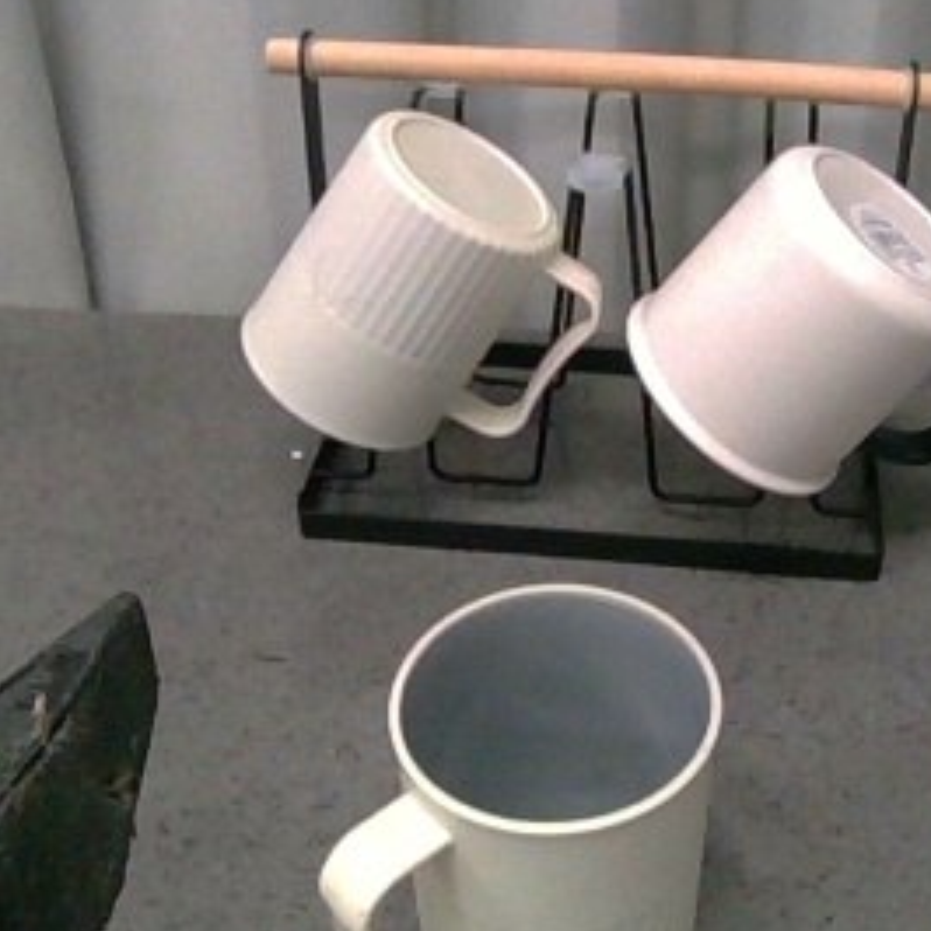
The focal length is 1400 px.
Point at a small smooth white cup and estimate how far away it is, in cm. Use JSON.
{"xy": [558, 712], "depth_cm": 40.1}
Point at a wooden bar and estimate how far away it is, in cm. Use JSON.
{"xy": [341, 57], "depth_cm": 51.4}
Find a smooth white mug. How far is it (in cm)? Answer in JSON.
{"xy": [820, 299], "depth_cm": 43.6}
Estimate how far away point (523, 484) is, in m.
0.568
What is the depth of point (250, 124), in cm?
63.8
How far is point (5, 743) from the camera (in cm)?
8.0
